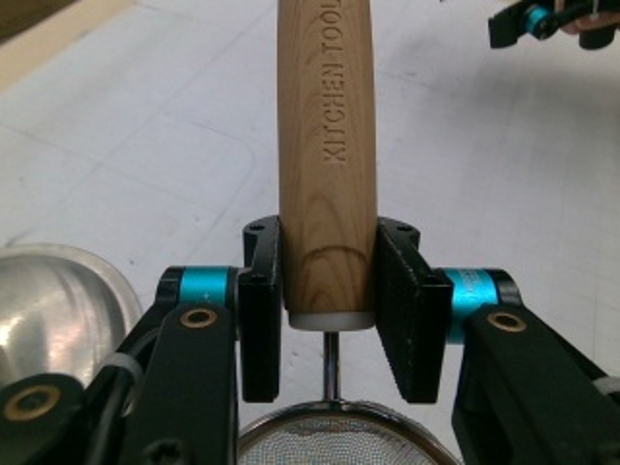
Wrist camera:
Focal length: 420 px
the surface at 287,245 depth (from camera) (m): 0.096
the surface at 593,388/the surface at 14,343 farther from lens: surface at 14,343
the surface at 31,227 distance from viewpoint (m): 0.254
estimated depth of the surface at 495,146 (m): 0.328
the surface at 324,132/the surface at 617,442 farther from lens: surface at 324,132
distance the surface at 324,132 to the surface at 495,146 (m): 0.276
